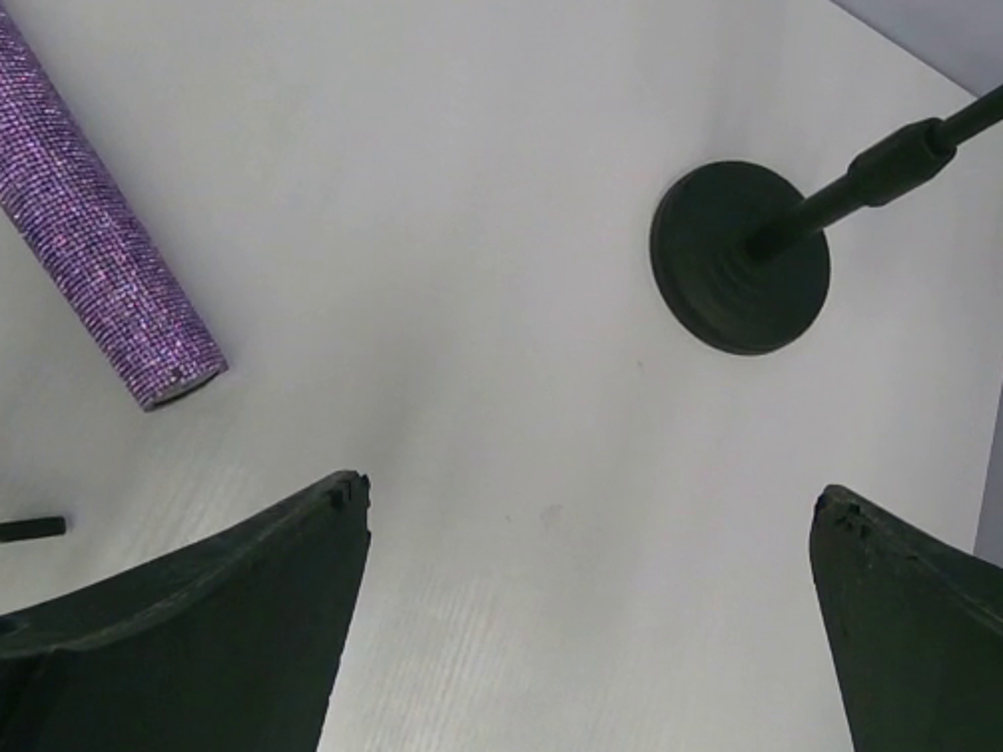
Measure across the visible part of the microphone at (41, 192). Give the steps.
Real span ≈ 3.8 cm
Edges: (7, 214), (98, 157)
Apparent span = sqrt((98 - 7)^2 + (214 - 157)^2) = 107 px
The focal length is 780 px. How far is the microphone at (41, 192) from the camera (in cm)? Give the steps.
Distance from the camera = focal length * real span / apparent span = 780 * 3.8 / 107 = 27.7 cm
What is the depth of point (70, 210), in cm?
28.7
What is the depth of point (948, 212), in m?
0.508
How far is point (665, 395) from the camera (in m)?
0.408
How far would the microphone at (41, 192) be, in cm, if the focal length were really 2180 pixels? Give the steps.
Distance from the camera = focal length * real span / apparent span = 2180 * 3.8 / 107 = 77.4 cm
